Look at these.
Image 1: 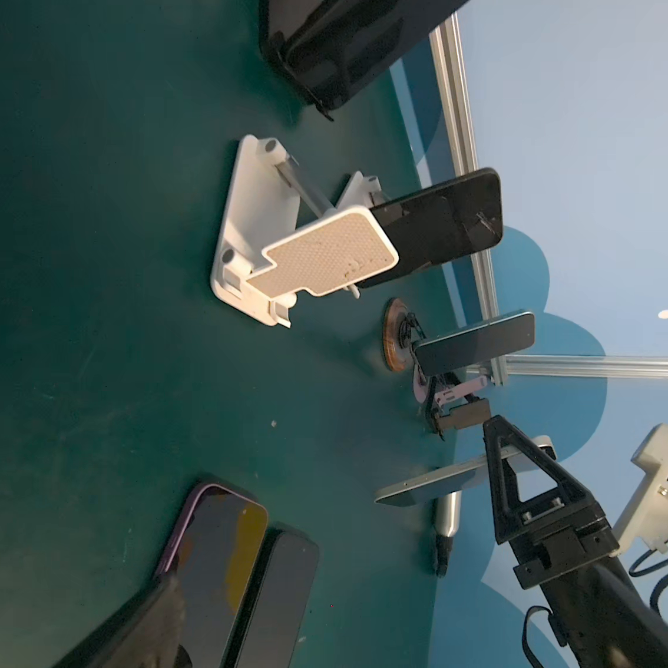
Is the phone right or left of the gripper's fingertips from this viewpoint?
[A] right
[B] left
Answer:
A
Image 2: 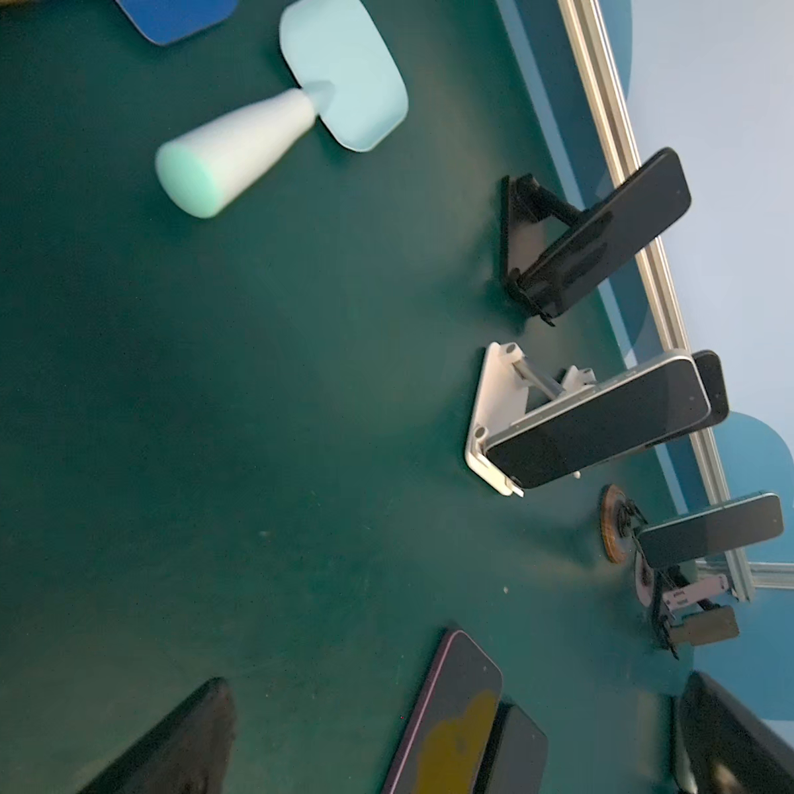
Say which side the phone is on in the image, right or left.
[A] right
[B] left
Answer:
A
